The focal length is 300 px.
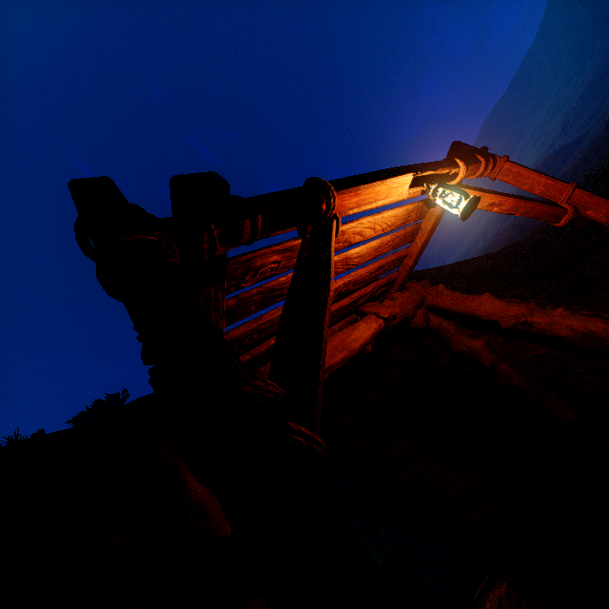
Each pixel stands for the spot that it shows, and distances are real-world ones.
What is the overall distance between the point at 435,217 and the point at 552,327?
2221mm

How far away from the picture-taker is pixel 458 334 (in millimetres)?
5367

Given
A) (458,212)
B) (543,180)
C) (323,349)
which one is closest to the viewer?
(323,349)

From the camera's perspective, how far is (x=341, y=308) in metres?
4.30

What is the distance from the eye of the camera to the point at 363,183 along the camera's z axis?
2.35 metres

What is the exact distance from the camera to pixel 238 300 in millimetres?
2615

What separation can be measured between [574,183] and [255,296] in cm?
415

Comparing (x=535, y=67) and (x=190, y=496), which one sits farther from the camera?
(x=535, y=67)

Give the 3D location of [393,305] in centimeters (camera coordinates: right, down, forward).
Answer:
(146, 2, 500)

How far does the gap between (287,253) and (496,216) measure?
65965mm

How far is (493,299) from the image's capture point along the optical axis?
4801 mm

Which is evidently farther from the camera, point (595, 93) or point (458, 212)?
point (595, 93)

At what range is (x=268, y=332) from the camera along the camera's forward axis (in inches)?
130

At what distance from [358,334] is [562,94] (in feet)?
280

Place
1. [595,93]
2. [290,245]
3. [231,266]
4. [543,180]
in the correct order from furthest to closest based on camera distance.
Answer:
[595,93] > [543,180] > [290,245] > [231,266]

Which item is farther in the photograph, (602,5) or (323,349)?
(602,5)

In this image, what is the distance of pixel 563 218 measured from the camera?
3801 mm

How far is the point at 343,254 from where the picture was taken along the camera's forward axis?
11.4 ft

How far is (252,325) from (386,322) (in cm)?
244

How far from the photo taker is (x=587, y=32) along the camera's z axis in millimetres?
54656

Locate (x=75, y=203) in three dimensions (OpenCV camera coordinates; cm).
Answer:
(-118, -52, 156)

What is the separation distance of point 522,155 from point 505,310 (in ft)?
299

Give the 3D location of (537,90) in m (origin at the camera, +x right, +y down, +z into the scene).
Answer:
(57.26, -52.57, 74.94)
